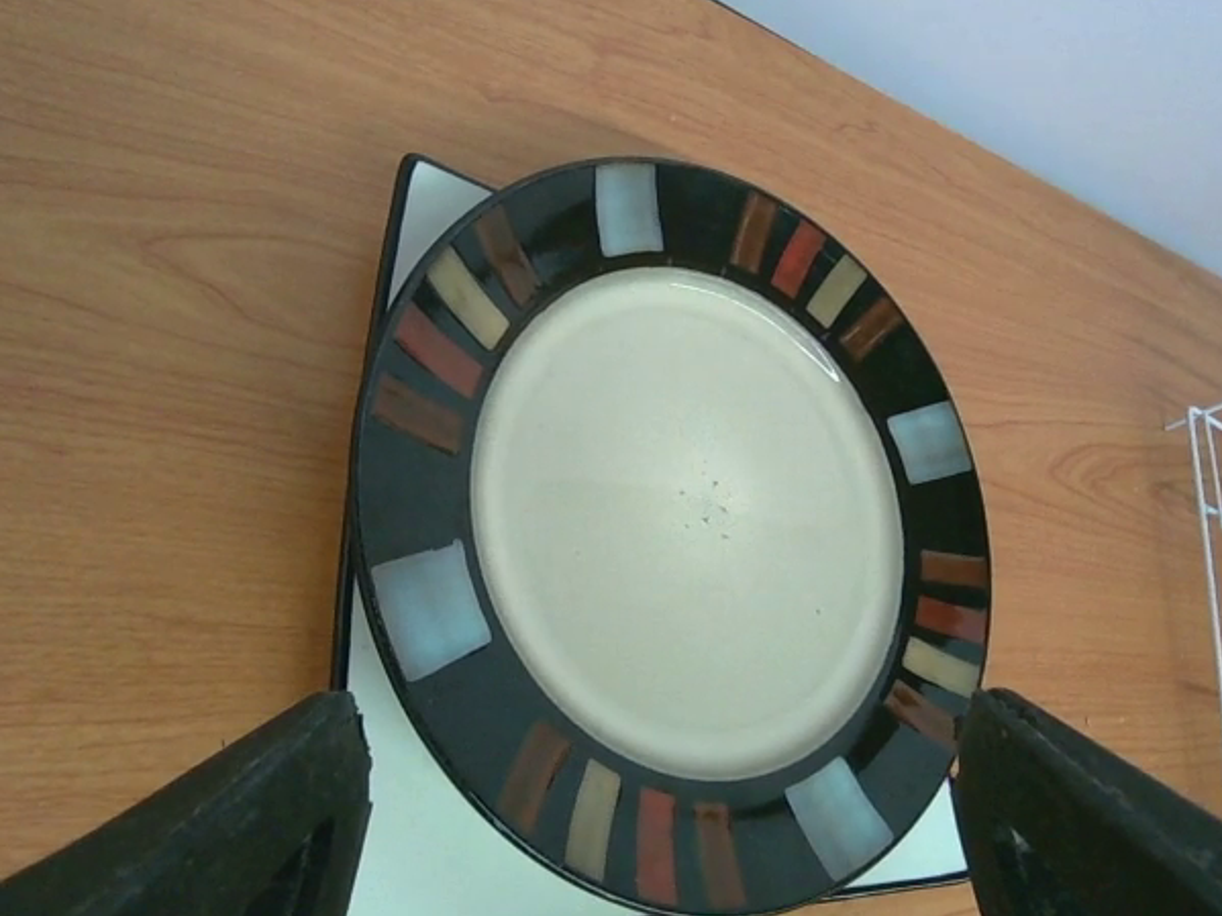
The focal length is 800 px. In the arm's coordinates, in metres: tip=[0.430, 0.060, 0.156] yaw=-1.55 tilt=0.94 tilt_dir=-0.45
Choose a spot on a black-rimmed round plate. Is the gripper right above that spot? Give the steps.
Black-rimmed round plate: pixel (674, 539)
Spot straight below the gripper: (422, 750)
Offset right in the image ≈ 0.074 m
Offset up in the image ≈ 0.059 m
Image right, in the arm's axes = (cos(yaw), sin(yaw)) = (cos(-1.55), sin(-1.55)) = (0.021, -1.000)
Image up, in the arm's axes = (-sin(yaw), cos(yaw)) = (1.000, 0.021)
Move = offset right × image right + offset up × image up = 0.074 × (0.021, -1.000) + 0.059 × (1.000, 0.021) = (0.061, -0.073) m
New position = tip + move = (0.430, 0.060) + (0.061, -0.073) = (0.491, -0.013) m
Length of the move = √(0.061² + (-0.073)²) = 0.095 m
Lined up (within 0.02 m)? 0.095 ≥ 0.02, so no
